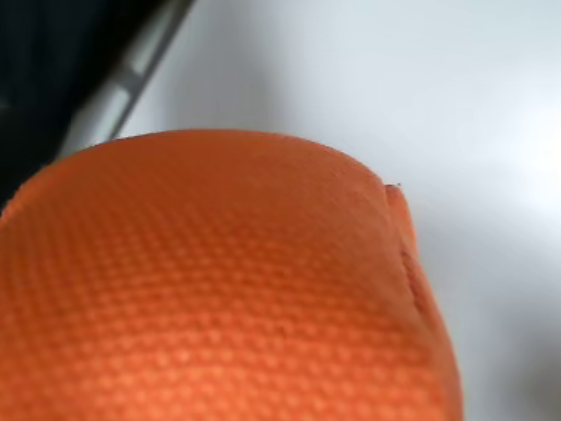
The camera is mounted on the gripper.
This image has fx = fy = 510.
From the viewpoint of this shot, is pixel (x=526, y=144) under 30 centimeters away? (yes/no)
Yes
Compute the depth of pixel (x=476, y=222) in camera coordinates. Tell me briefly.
The depth is 23.4 centimeters.
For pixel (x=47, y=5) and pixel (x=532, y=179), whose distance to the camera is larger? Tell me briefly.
It's pixel (x=47, y=5).
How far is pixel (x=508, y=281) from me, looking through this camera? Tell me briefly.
23.8 centimeters, roughly.
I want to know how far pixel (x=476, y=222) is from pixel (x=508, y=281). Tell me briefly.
Around 3.2 centimeters.
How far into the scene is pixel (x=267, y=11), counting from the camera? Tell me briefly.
Approximately 23.0 centimeters.
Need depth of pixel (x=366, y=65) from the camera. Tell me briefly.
Approximately 22.5 centimeters.
